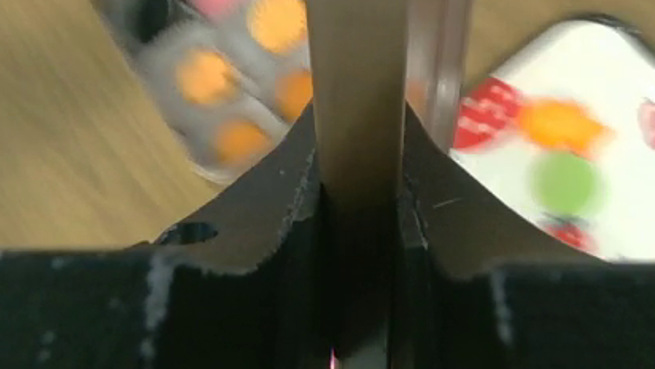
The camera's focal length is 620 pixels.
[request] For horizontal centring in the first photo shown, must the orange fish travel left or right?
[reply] left
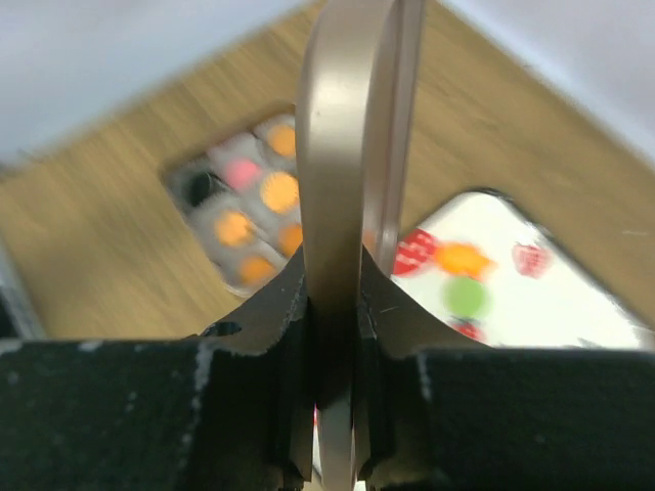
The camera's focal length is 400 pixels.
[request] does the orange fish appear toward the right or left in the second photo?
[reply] right
